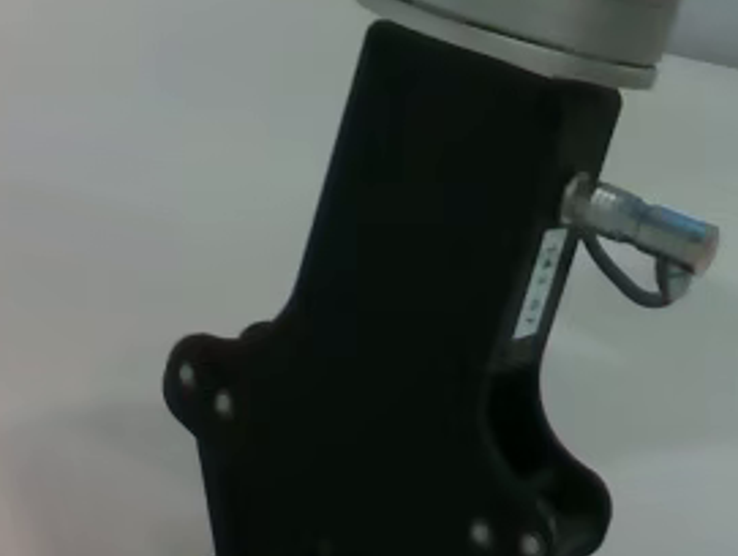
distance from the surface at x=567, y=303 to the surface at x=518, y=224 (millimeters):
317
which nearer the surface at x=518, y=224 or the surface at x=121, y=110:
surface at x=518, y=224
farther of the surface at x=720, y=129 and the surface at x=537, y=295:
surface at x=720, y=129
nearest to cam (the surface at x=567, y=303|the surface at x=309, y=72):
surface at x=567, y=303
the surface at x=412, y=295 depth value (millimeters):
277
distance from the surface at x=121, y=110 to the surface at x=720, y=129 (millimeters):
282
